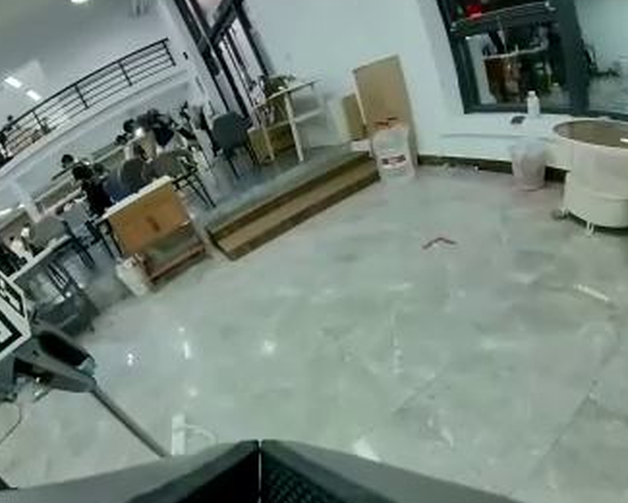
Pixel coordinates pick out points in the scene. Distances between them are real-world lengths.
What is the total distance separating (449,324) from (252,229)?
1709 millimetres

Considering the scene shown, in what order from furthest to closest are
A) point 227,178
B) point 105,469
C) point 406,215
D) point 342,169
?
point 227,178 → point 342,169 → point 406,215 → point 105,469

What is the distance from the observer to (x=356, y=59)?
261.7cm

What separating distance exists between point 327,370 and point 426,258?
0.777 meters

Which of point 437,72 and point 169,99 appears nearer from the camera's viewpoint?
point 437,72

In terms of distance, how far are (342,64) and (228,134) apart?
4.727 ft

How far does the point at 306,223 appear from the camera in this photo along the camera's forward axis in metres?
2.353

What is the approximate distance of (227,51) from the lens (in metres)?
4.919

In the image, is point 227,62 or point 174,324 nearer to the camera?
point 174,324

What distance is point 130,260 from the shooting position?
7.179 feet

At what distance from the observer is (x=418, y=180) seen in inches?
93.24

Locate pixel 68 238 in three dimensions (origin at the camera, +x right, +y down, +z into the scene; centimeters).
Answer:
(-267.5, -24.2, 258.9)

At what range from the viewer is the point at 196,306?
5.828 feet

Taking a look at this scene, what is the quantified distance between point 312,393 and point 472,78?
2.654 meters

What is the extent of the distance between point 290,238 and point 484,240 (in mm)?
1274

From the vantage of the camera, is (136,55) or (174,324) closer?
(174,324)

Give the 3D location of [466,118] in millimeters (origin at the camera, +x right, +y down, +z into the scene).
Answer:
(1181, -1036, 2159)

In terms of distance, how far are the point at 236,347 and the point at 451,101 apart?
2.390 metres

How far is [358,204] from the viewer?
7.687 ft

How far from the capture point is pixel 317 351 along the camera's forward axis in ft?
3.749

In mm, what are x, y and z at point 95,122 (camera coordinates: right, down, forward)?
(-4776, -3140, 5445)

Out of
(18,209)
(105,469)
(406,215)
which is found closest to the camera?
(105,469)

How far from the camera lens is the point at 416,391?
2.813 ft
